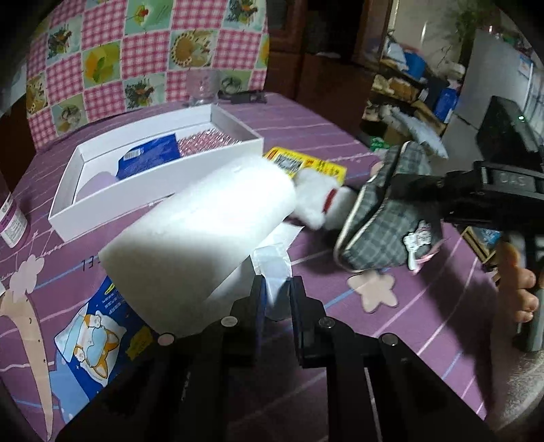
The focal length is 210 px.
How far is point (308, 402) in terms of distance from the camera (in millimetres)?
100

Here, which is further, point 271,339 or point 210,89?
point 210,89

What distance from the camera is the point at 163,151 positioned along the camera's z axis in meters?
0.231

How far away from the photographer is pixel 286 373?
0.113 meters

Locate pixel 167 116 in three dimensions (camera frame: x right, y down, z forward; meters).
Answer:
(-0.194, -0.198, 0.294)

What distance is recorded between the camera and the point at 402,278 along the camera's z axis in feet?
0.566

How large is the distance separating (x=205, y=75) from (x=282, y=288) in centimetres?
45.9

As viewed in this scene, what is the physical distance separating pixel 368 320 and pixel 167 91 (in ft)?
2.150

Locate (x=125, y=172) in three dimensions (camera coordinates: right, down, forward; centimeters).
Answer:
(-19.8, -7.3, 21.3)

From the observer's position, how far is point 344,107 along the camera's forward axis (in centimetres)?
74.0

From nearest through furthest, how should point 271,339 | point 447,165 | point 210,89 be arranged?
1. point 271,339
2. point 210,89
3. point 447,165

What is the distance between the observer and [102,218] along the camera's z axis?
165 mm

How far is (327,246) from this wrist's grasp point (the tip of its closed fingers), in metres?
0.077

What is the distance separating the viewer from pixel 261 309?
0.097 metres

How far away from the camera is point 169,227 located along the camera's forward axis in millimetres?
105

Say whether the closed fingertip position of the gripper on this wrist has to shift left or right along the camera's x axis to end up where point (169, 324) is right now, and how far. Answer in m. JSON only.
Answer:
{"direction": "left", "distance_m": 0.058}

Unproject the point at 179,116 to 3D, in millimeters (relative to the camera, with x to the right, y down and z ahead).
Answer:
(-176, -202, 309)

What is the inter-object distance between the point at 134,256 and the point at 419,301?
0.229 metres

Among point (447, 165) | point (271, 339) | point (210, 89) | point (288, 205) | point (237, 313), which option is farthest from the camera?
point (447, 165)

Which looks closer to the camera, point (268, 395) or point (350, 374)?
point (350, 374)

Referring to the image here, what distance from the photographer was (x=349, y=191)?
0.189 meters

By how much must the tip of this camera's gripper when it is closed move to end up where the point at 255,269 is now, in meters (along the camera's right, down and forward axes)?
(-0.014, -0.008, 0.001)

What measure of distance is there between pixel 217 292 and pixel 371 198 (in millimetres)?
128

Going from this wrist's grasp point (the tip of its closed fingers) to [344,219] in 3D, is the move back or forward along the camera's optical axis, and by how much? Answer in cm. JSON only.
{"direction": "forward", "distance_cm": 4.5}

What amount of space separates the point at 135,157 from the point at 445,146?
1654 millimetres

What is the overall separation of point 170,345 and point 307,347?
5.1 centimetres
